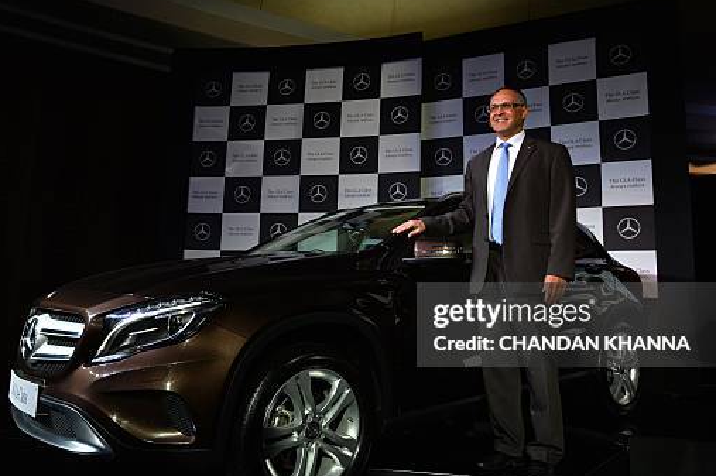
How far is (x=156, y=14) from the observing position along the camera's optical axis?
457 cm

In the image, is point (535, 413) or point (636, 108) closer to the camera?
point (535, 413)

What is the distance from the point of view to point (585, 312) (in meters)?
3.02

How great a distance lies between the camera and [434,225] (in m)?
2.49

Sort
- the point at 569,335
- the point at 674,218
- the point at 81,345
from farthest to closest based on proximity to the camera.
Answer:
the point at 674,218
the point at 569,335
the point at 81,345

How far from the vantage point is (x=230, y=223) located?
15.6ft

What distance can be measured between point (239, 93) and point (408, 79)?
1.40 metres

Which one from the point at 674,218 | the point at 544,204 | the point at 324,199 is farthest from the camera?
the point at 324,199

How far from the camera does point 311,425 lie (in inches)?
80.3

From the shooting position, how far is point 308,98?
4.78 meters

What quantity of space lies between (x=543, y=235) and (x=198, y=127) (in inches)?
132

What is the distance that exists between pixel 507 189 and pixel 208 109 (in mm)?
3189

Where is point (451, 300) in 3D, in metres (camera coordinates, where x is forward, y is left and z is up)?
(2.47, -0.38, -0.25)

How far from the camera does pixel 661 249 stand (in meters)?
3.86

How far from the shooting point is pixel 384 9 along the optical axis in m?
5.09

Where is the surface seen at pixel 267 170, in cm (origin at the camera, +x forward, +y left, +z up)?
(478, 73, 55)

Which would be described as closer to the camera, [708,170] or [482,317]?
[482,317]

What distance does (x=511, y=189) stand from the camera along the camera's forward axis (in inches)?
95.8

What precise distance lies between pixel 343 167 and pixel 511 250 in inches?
96.4

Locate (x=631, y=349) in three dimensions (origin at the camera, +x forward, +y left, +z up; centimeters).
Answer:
(356, -160, -65)

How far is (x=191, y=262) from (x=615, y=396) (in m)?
2.51

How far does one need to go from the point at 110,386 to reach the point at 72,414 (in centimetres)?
15

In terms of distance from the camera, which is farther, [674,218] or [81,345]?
[674,218]
